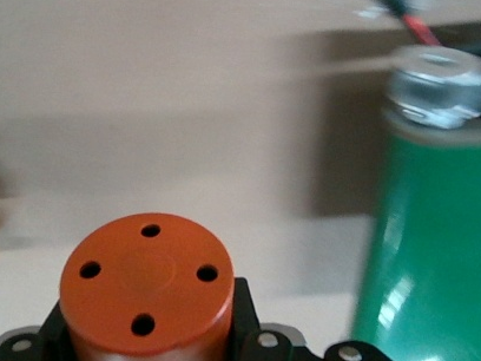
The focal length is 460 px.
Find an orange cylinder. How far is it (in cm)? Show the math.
Location: (149, 282)
Endpoints: (61, 310), (231, 310)
Size in the image = 231 − 61 = 170 px
Actual size ≈ 4.3 cm
Distance from the camera = focal length × actual size / size in the image = 460 × 4.3 / 170 = 11.6 cm
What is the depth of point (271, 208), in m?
0.266
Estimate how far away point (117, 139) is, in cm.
23.7
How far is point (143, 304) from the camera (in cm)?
11.4
